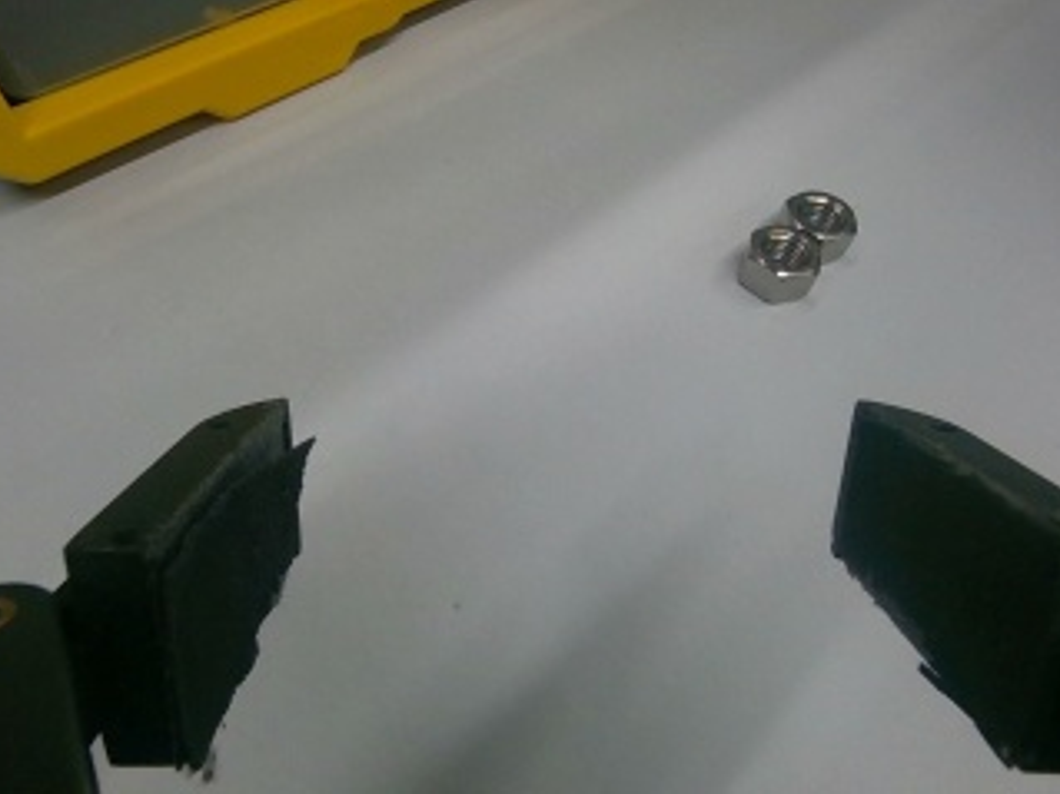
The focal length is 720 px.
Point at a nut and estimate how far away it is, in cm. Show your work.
Pixel: (782, 264)
Edge pixels: (742, 264), (819, 264)
Size in pixels = 819 - 742 = 77 px
True size ~ 2.3 cm
Depth = focal length * true size / size in pixels = 720 * 2.3 / 77 = 21.5 cm
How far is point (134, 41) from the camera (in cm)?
23.1
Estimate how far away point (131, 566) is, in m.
0.06
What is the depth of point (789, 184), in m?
0.25
